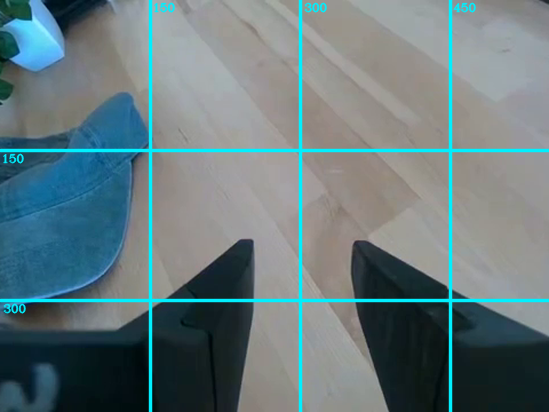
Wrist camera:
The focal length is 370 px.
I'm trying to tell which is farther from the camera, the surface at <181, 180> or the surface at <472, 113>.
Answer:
The surface at <181, 180>.
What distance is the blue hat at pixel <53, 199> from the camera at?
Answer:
31.1cm.
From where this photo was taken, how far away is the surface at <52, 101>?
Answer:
45.7cm.
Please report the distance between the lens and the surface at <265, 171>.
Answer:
31.6cm.
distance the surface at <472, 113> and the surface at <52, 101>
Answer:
46.6cm.
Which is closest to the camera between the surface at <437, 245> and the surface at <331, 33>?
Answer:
The surface at <437, 245>.
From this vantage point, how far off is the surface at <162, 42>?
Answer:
45.1cm.
